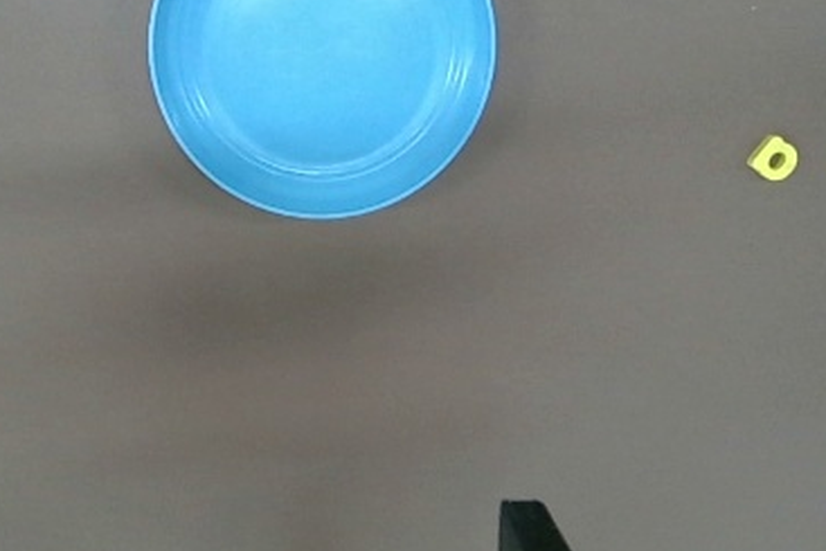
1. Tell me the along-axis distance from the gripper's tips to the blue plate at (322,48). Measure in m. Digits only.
0.362
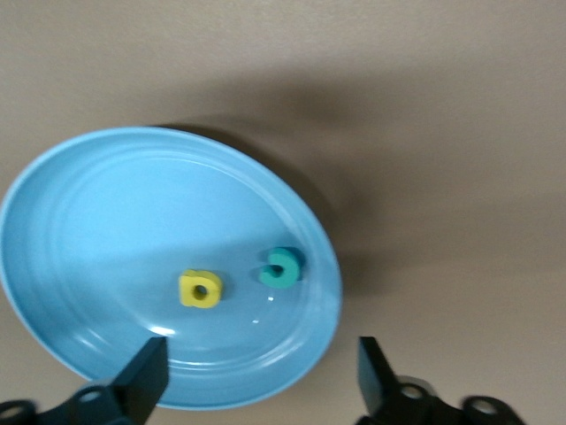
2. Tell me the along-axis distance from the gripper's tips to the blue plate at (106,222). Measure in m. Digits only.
0.043
